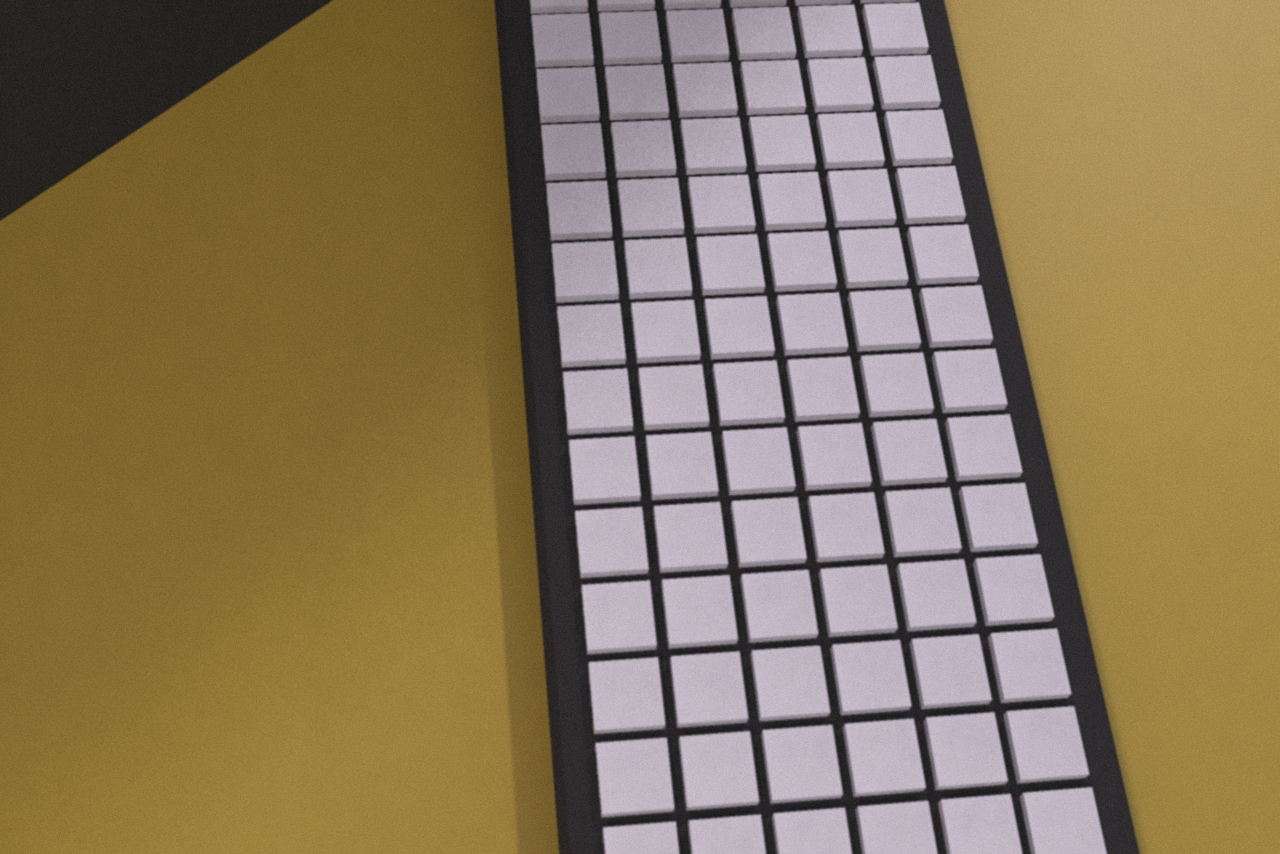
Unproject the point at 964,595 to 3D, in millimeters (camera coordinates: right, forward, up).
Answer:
(77, 397, -40)

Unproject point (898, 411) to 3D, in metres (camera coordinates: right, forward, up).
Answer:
(0.065, 0.420, 0.004)

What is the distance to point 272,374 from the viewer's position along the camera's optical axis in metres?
0.431

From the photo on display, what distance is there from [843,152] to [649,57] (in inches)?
2.39

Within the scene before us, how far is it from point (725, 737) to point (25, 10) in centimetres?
23.9

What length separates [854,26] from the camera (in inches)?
18.66

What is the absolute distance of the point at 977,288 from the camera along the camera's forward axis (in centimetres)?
43.7

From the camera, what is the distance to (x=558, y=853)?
1.248 ft

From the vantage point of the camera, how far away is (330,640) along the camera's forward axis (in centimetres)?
40.0

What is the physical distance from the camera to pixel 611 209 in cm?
44.4

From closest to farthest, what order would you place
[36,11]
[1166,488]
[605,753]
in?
[605,753], [36,11], [1166,488]

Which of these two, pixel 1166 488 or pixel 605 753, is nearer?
pixel 605 753

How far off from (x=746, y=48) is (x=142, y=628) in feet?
0.737

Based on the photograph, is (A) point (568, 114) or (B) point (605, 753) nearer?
(B) point (605, 753)

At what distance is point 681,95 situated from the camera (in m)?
0.459

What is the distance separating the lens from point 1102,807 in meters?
0.379

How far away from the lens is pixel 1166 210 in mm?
473

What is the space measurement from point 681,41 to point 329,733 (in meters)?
0.212

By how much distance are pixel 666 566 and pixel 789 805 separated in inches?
2.45

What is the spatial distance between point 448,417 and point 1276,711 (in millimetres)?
217

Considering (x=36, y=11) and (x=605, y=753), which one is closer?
(x=605, y=753)

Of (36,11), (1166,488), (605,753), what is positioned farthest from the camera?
(1166,488)

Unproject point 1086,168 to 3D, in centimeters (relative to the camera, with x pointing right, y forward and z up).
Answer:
(12.8, 47.8, 7.4)
